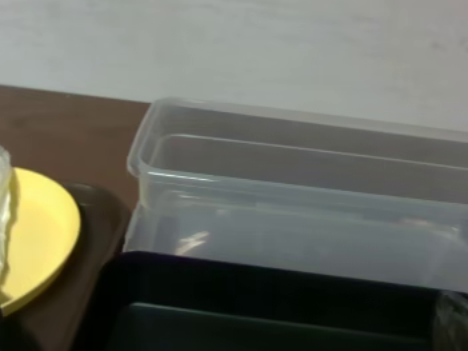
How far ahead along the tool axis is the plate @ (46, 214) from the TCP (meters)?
Counting only the direction the gripper points, the plate @ (46, 214) is ahead of the jaw tips by 0.242m.

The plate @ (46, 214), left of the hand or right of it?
For alignment with the plate @ (46, 214), the direction of travel is left.

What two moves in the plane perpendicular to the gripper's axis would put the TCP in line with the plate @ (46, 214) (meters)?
The sideways and vertical offset from the gripper's axis to the plate @ (46, 214) is 0.139m left and 0.113m down.

